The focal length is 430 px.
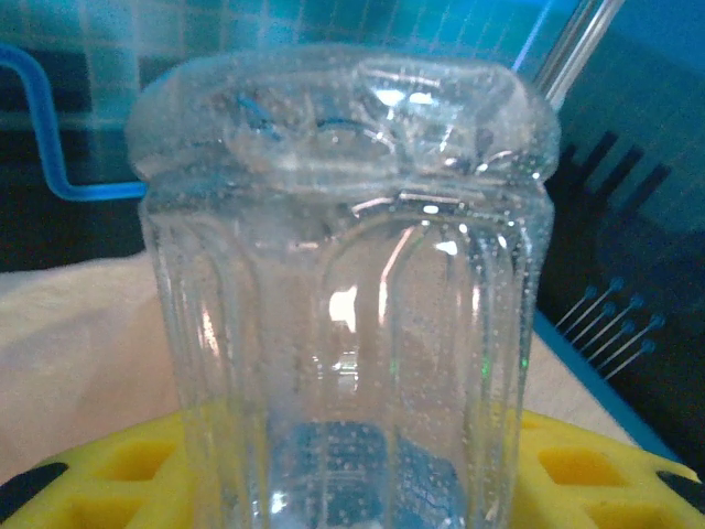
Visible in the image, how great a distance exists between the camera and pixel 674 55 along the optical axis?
1.791 ft

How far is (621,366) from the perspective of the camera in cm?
66.9

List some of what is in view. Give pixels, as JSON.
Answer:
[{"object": "clear ribbed bottle", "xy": [342, 331]}]

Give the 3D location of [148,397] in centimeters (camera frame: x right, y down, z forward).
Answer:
(-13.0, 8.5, 27.0)

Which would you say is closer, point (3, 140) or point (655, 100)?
point (3, 140)

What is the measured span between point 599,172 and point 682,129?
11.4 centimetres

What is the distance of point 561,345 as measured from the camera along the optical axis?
2.394 ft

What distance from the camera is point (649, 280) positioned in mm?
616

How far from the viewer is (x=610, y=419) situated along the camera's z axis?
0.626 m

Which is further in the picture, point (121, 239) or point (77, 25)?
point (121, 239)

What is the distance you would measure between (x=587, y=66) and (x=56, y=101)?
26.73 inches

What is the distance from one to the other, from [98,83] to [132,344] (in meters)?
0.255

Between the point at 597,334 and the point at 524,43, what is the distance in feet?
1.518

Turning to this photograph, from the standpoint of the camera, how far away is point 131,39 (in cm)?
36.3

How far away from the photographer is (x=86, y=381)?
0.252 meters

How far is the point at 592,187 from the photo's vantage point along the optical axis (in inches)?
25.99

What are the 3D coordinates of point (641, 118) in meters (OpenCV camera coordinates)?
(0.400, -0.201, 0.587)

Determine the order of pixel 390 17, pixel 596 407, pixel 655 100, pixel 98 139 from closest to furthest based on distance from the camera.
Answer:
pixel 98 139 < pixel 390 17 < pixel 655 100 < pixel 596 407
